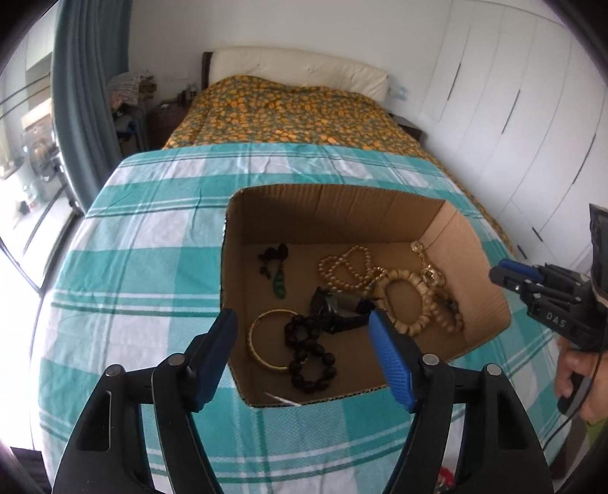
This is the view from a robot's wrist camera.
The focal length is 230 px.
Pixel (489, 149) vs the gold pendant seen at (431, 274): is the first one farther from the camera?
a. Yes
b. No
a. Yes

I'd like the distance from the camera to the bed seen at (288, 110).
a. 0.212 m
b. 0.409 m
c. 0.788 m
d. 1.520 m
d. 1.520 m

So is pixel (336, 366) further from the camera than 0.13 m, would you say?
a. Yes
b. No
a. Yes

Report the depth value at the green pendant seen at (280, 288).
a. 0.503 m
b. 0.260 m
b. 0.260 m

In this picture, how far from the camera is the open cardboard box seen at (341, 193)?
a. 0.610 m
b. 0.396 m
c. 0.257 m
d. 0.939 m
c. 0.257 m

How far is pixel (278, 361) beyond pixel (414, 383) as seen from the camera?
a. 0.080 m
b. 0.144 m
c. 0.044 m
b. 0.144 m

What's the range from the camera to pixel (177, 378)?
a. 0.030 m
b. 0.129 m
c. 0.015 m
d. 0.062 m
d. 0.062 m

